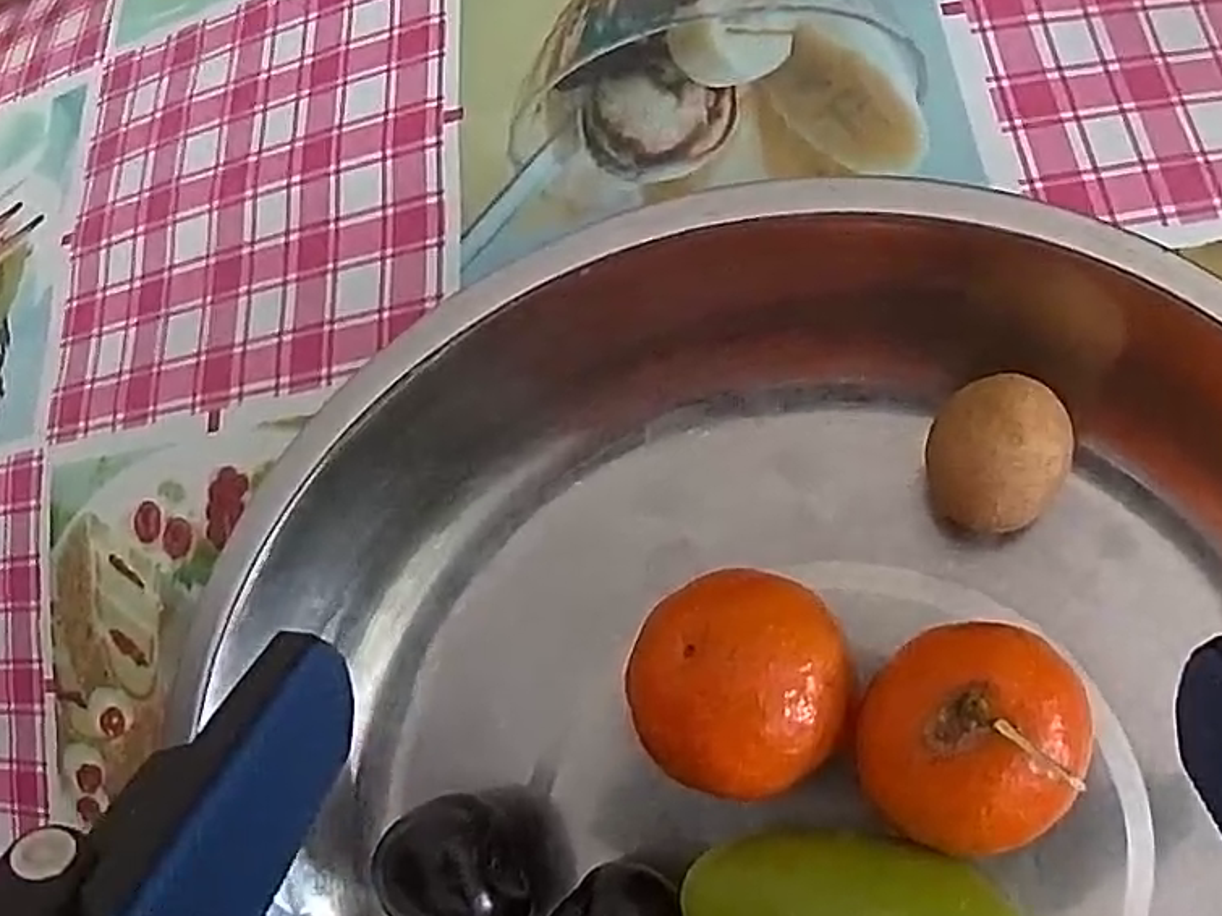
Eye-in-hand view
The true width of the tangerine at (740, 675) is 3.4 centimetres.
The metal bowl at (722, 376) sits 18.3 centimetres from the camera.
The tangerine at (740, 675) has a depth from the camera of 14.2 centimetres.
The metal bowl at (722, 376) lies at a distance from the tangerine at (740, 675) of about 6.0 centimetres.
